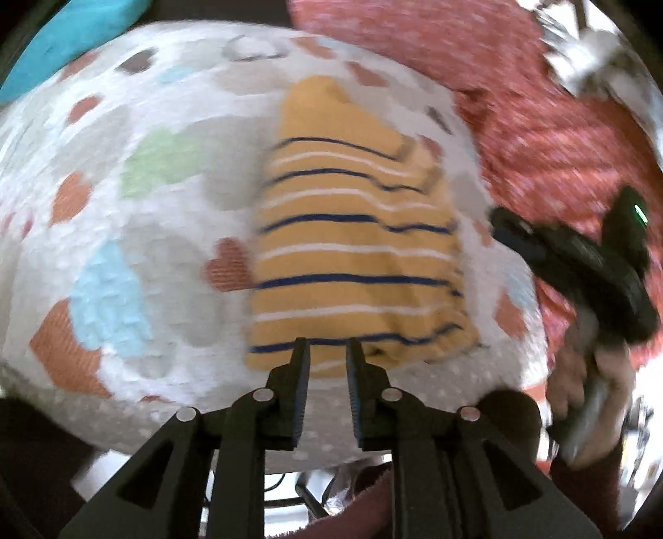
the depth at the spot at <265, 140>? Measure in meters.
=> 0.235 meters
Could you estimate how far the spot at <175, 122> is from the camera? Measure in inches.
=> 7.8 inches
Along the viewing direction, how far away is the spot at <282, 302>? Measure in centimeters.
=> 16.9 centimeters
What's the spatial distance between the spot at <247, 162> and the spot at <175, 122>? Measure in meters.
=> 0.102 meters
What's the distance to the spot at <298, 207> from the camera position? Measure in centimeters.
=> 17.6 centimeters
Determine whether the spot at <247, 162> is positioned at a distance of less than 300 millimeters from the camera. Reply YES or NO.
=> YES
